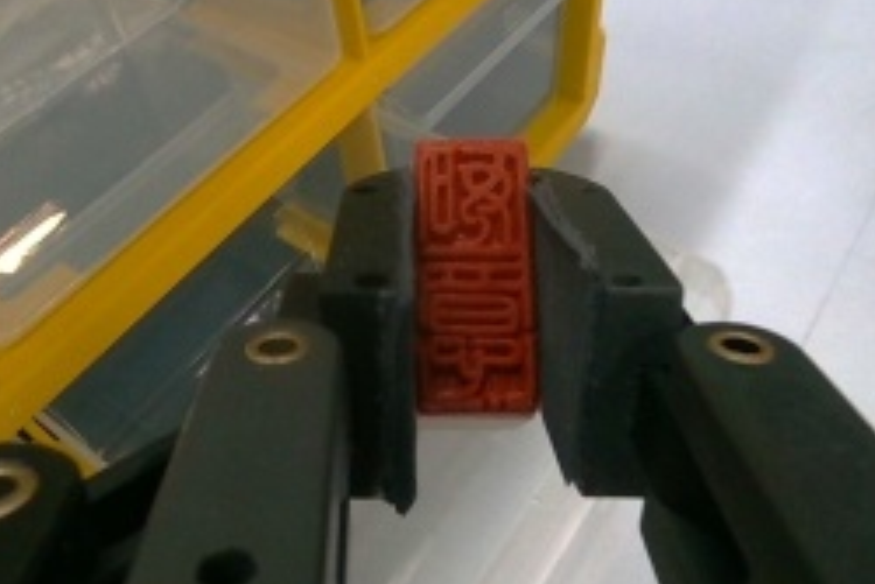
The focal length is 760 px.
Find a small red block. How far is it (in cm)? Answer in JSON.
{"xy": [474, 274], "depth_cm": 10.8}
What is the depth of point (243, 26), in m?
0.17
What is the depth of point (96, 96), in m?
0.15
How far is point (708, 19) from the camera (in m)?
0.39
